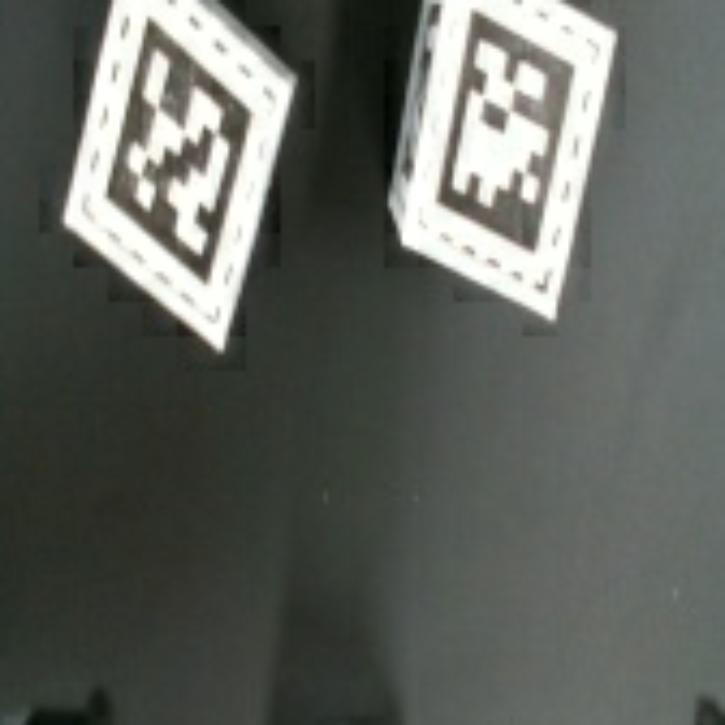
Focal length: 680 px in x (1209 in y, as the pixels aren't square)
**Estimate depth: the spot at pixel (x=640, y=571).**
Its depth is about 17.1 centimetres.

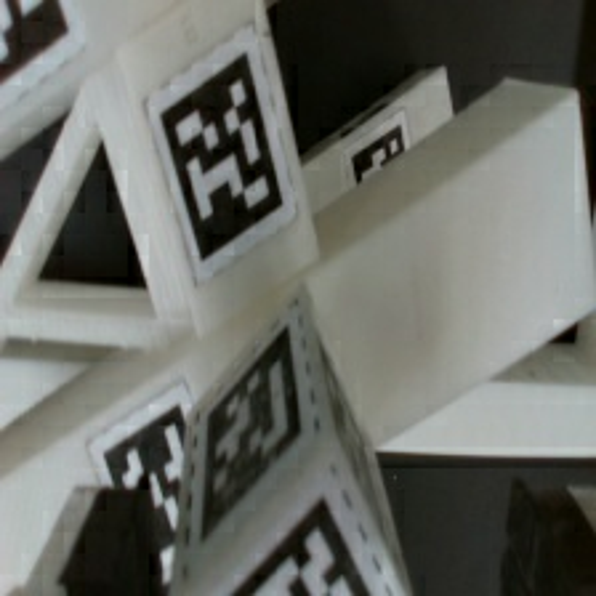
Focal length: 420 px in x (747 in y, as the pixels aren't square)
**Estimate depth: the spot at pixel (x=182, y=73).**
Its depth is about 8.6 centimetres.

